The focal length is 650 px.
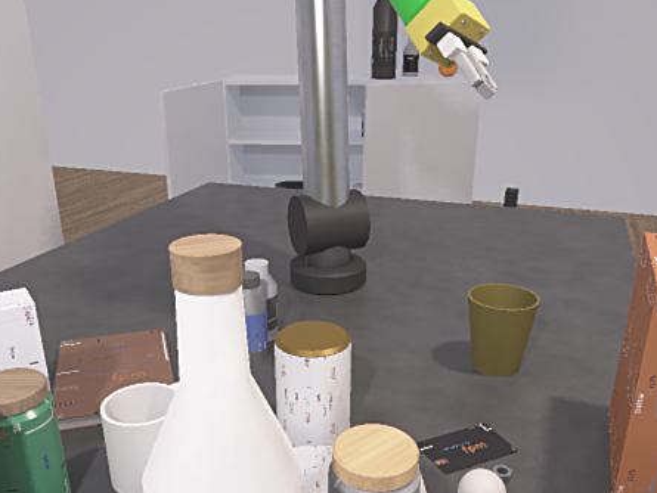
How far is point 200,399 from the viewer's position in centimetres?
27.8

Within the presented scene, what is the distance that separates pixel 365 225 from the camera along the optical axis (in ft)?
3.275

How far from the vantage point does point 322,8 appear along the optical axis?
920 millimetres

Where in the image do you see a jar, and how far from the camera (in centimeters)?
(19, 446), 49.4 centimeters

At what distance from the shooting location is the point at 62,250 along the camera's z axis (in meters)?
1.208

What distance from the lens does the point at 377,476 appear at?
388mm

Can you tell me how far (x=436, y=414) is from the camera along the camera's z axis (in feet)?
2.252

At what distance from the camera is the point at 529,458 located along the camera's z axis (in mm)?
614

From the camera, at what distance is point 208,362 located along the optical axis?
0.273m

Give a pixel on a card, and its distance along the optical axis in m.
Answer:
[465,447], 0.628 m
